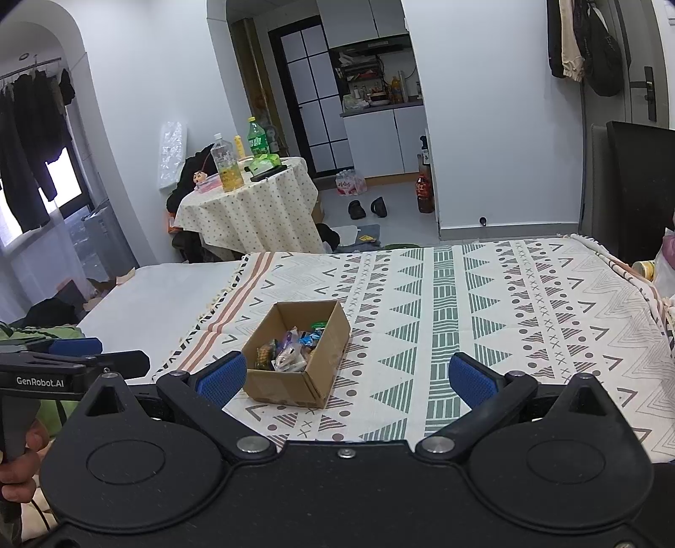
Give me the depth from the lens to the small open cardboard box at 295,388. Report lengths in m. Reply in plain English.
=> The small open cardboard box at 295,388 is at a depth of 0.481 metres.
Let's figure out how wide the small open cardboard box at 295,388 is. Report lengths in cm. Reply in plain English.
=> The breadth of the small open cardboard box at 295,388 is about 19.0 centimetres.
